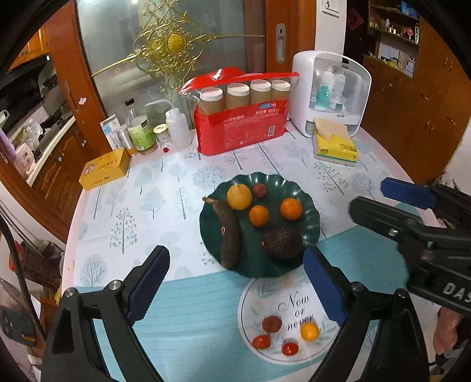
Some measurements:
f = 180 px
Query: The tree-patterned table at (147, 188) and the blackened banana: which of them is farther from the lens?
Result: the tree-patterned table
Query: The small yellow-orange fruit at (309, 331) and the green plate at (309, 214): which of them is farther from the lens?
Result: the green plate
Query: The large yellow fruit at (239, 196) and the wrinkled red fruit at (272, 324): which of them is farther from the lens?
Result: the large yellow fruit
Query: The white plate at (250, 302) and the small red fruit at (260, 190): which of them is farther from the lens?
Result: the small red fruit
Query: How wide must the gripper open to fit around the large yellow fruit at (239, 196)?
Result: approximately 2.1 in
